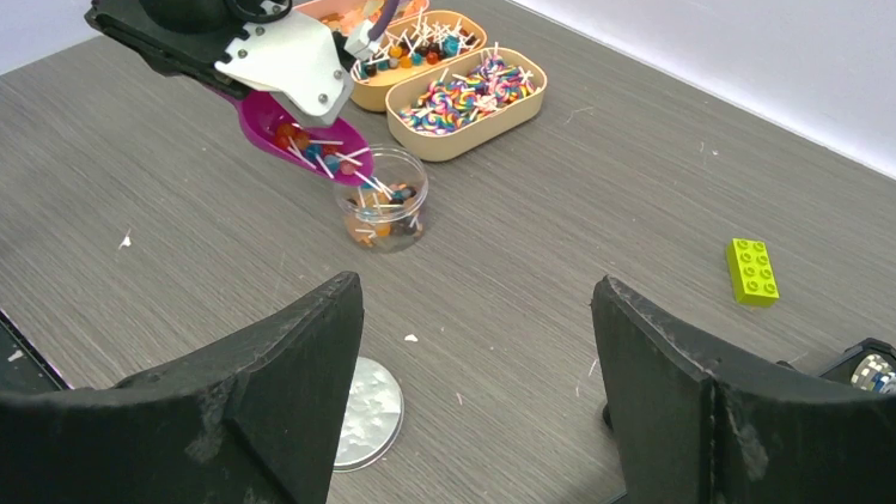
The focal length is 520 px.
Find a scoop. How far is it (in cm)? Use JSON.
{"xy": [262, 111], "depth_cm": 37.3}
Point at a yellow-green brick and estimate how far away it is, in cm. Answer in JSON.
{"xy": [755, 289], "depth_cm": 46.8}
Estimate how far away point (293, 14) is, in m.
0.329
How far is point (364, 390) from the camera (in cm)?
39.2
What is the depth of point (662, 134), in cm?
62.7
